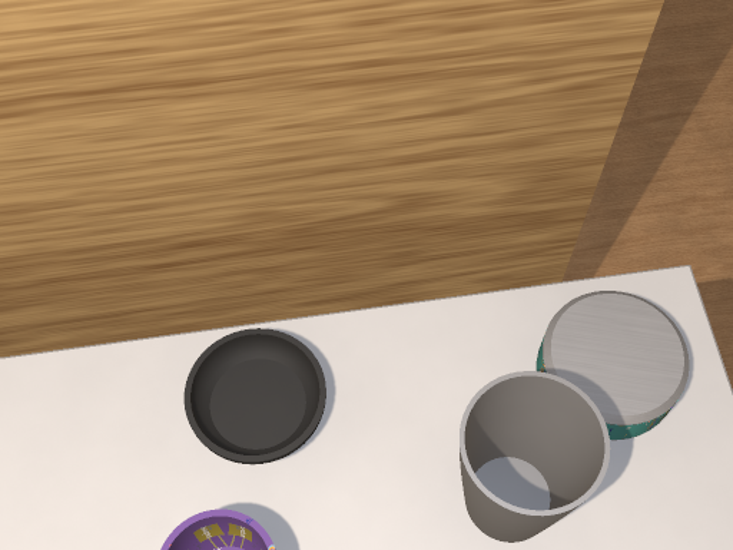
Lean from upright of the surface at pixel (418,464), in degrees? 90 degrees
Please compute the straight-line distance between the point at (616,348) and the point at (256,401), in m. 0.214 metres
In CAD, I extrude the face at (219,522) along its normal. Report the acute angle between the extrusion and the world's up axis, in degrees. 85 degrees
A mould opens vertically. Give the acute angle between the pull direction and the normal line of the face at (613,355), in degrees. 0 degrees
